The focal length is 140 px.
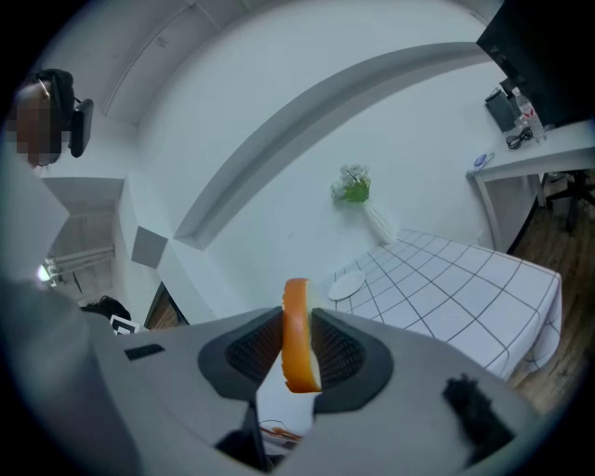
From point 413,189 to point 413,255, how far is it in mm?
390

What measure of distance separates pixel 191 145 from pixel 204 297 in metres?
0.86

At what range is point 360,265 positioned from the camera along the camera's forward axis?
1.852 feet

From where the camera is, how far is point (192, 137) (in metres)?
0.57

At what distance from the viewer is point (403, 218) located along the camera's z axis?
57.3 cm

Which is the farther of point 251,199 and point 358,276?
point 251,199

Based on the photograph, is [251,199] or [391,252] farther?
[251,199]

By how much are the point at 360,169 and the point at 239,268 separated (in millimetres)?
814

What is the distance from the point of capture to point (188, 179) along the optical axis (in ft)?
2.01

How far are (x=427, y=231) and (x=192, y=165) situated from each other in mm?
1243

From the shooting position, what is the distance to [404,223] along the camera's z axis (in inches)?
22.59

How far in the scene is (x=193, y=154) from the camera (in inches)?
22.89

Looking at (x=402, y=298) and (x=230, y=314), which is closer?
(x=402, y=298)

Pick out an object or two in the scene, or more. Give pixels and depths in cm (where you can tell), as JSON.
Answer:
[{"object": "table", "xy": [455, 288]}, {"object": "plate", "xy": [348, 286], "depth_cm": 46.9}]

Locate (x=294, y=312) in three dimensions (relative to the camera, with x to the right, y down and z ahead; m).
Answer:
(-0.003, 0.061, 0.104)

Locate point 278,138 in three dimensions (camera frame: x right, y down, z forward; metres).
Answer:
(-0.101, -0.502, 0.622)

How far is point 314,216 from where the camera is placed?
66.6 cm

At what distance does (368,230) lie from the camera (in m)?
0.62
